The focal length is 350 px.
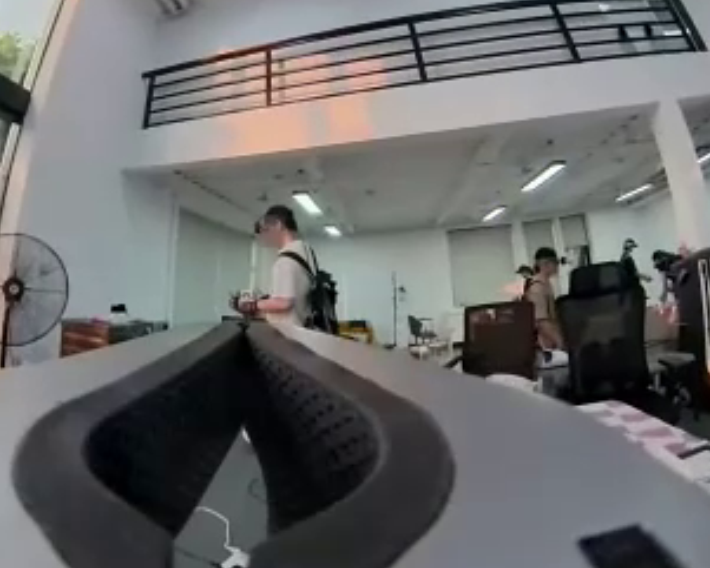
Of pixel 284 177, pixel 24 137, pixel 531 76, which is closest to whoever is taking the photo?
pixel 24 137

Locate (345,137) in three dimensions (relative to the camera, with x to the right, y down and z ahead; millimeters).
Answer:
(-41, -1241, 2963)

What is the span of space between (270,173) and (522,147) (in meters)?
3.124

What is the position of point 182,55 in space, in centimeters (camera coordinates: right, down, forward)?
(-200.2, -268.7, 332.7)

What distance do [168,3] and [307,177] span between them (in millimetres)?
3096

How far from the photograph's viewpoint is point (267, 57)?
3.115 meters

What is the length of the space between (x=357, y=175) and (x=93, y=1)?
12.563 ft

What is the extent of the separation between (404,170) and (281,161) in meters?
1.574

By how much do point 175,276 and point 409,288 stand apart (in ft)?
15.017

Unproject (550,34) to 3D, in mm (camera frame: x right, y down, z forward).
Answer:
(2112, -2204, 2936)

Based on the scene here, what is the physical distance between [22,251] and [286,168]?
3.037m

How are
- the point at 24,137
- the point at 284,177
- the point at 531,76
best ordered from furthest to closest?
the point at 284,177
the point at 531,76
the point at 24,137

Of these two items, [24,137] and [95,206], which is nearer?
[24,137]

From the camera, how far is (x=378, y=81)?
122.66 inches

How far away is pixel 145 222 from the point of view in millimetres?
3683

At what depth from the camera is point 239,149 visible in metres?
3.057

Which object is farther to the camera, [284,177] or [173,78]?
[284,177]

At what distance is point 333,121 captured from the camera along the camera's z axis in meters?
2.967

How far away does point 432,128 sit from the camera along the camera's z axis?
9.485 feet

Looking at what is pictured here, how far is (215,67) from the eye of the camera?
3225 mm

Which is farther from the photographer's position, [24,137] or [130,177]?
[130,177]

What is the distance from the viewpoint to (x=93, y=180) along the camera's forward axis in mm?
2742

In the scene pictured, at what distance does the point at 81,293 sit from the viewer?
9.011 feet
